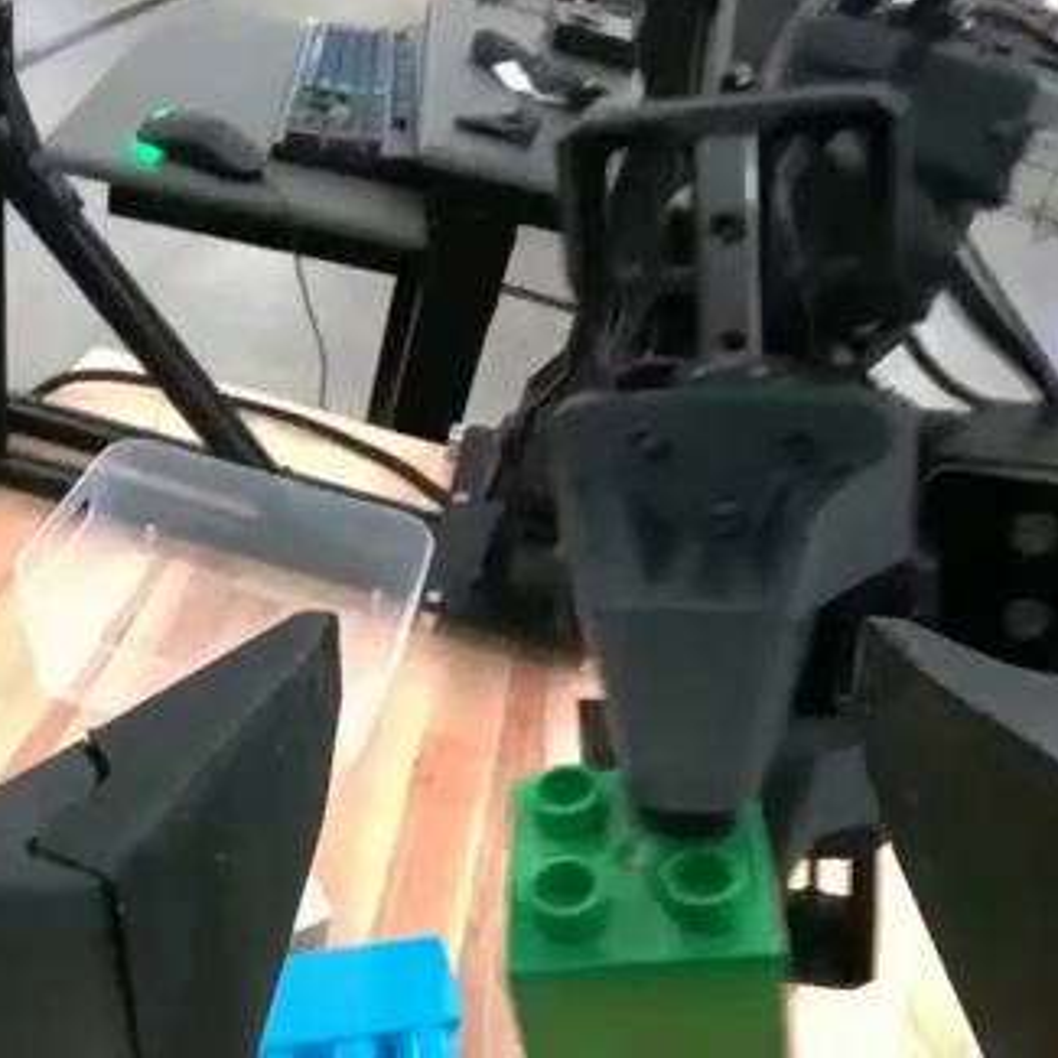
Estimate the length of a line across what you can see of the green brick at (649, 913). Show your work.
Real span ~ 3.1 cm
Opposite edges: (512, 913), (779, 913)
Apparent span = 779 - 512 = 267 px
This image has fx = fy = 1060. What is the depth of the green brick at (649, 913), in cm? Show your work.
Depth = focal length * real span / apparent span = 1060 * 3.1 / 267 = 12.3 cm
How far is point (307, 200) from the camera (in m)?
0.97
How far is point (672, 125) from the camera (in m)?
0.19
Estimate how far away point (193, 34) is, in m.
1.23
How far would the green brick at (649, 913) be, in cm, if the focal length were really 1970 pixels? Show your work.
Depth = focal length * real span / apparent span = 1970 * 3.1 / 267 = 22.9 cm
